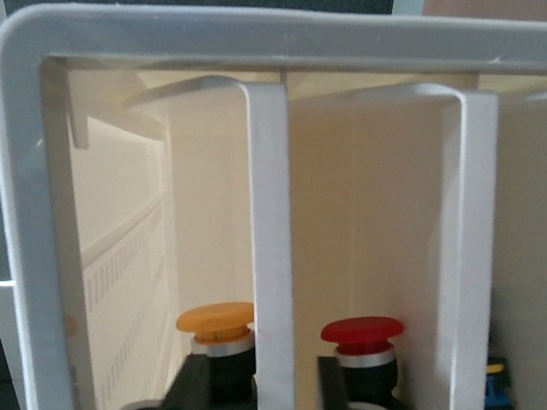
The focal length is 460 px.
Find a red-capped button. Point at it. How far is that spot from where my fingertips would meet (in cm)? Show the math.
Where the fingertips would meet: pixel (259, 397), depth: about 16.4 cm
Red-capped button: pixel (360, 336), depth: about 20.8 cm
Ahead = object depth - fingertip depth = 20.8 - 16.4 = 4.4 cm
Right of the fingertips: about 4.3 cm
Down from the fingertips: about -1.1 cm
Total distance = sqrt(ahead^2 + right^2 + down^2) = sqrt(4.4^2 + 4.3^2 + (-1.1)^2) = 6.2 cm
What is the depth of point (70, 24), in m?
0.12
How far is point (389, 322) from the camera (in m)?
0.21
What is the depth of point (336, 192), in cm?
25.4
